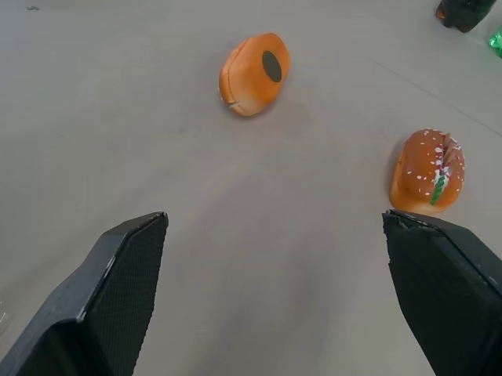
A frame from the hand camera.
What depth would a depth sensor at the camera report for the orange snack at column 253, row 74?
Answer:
Approximately 0.243 meters.
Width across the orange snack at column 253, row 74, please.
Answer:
That'd be about 0.052 meters.
